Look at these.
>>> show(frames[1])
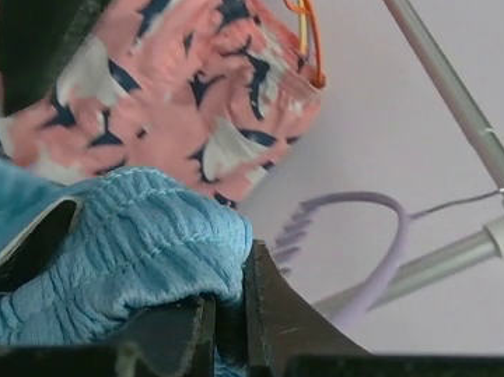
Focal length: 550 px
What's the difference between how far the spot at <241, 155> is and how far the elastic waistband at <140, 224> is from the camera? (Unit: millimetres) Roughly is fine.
546 mm
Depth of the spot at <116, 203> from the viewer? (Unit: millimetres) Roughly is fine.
118 mm
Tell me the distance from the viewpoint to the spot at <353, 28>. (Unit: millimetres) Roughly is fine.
804 mm
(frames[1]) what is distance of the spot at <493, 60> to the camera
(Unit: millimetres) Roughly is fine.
716 mm
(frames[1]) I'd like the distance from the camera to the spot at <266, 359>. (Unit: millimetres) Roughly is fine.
73 mm
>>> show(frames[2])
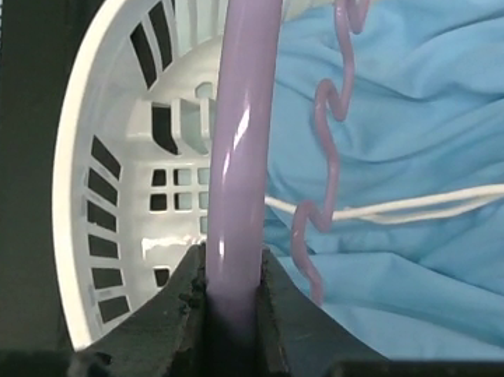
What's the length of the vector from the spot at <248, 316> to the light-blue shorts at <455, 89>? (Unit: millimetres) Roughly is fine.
342 mm
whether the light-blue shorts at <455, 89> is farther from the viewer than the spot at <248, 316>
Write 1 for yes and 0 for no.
1
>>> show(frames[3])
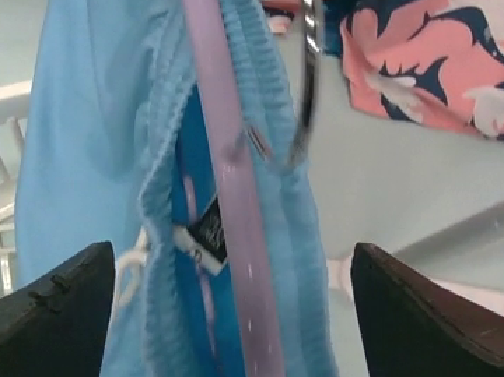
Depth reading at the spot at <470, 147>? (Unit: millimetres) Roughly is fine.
673 mm
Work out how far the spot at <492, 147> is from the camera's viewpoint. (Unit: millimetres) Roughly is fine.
681 mm
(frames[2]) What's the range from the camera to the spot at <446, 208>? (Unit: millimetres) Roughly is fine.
375 mm
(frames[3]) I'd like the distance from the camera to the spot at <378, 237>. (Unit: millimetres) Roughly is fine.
602 mm
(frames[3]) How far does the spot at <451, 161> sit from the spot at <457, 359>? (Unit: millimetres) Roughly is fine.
618 mm
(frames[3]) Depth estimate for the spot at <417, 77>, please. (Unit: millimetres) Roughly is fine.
616 mm
